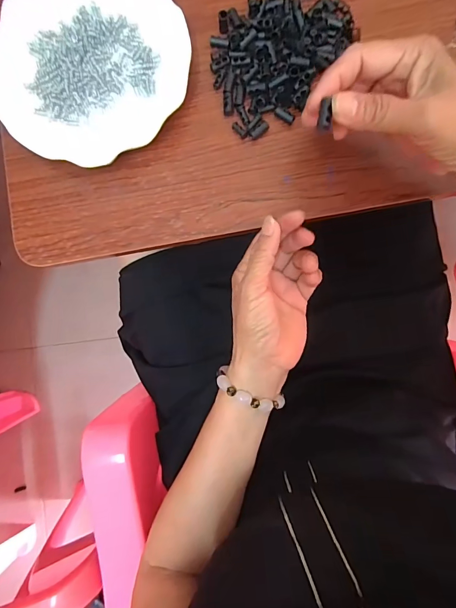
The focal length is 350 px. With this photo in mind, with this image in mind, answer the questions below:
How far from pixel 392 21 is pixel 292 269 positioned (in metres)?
0.261

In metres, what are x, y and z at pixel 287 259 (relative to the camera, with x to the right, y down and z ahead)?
(0.054, -0.041, 0.316)

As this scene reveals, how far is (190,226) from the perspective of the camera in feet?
1.055

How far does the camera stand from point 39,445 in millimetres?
811

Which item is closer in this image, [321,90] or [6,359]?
[321,90]

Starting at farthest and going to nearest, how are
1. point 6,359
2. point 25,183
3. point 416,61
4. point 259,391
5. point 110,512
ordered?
point 6,359
point 110,512
point 25,183
point 259,391
point 416,61

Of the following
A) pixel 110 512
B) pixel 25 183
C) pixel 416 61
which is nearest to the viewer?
pixel 416 61

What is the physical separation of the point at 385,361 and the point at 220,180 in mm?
266

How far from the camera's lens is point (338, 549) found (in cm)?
22.5

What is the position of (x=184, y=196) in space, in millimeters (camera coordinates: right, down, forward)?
(-41, -101, 322)

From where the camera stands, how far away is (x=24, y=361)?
1.104 meters

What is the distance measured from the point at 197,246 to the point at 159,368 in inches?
5.90

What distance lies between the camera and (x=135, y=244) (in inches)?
12.77

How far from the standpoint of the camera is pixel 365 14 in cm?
32.4

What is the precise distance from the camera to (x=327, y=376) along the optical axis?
39.8 cm

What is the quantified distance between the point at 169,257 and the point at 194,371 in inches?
5.30

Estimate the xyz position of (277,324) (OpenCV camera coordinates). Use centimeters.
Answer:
(3.9, 1.5, 28.0)

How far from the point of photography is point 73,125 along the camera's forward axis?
1.037 feet

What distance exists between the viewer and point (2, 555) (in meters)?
0.740

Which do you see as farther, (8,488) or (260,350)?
(8,488)

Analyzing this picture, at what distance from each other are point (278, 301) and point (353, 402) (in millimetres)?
163

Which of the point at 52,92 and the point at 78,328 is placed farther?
the point at 78,328

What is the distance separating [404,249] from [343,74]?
0.236 meters
